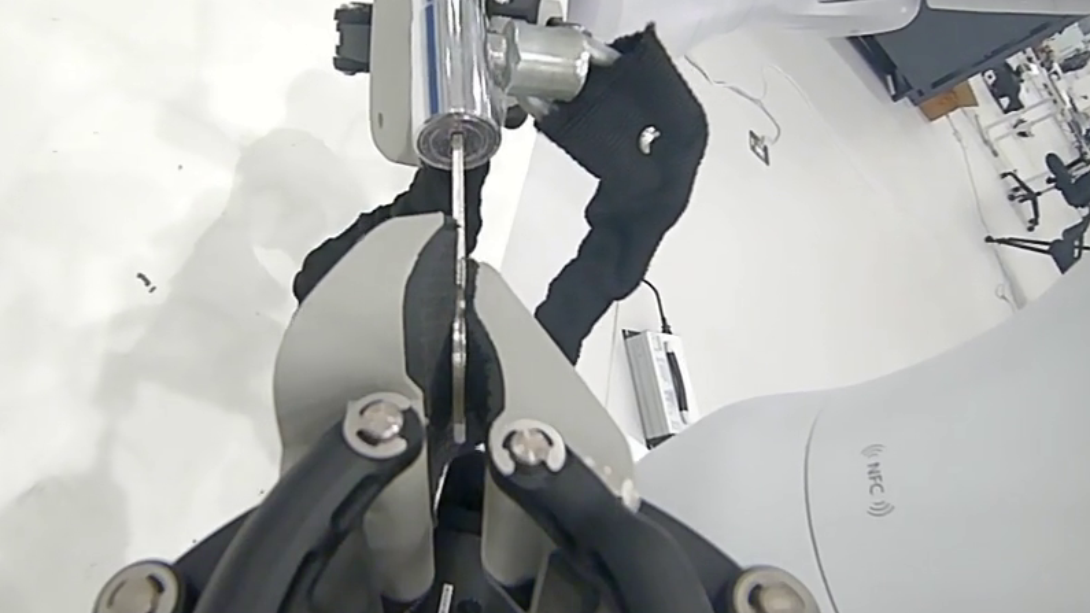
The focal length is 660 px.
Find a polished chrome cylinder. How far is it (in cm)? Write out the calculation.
Location: (457, 99)
Edges: (414, 60), (490, 59)
Size in the image = sqrt((490 - 414)^2 + (60 - 59)^2) = 76 px
Physical size: about 1.6 cm
Distance from the camera = focal length * physical size / size in the image = 660 * 1.6 / 76 = 13.9 cm
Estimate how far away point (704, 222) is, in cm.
208.5
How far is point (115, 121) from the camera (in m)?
0.37
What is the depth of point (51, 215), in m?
0.33
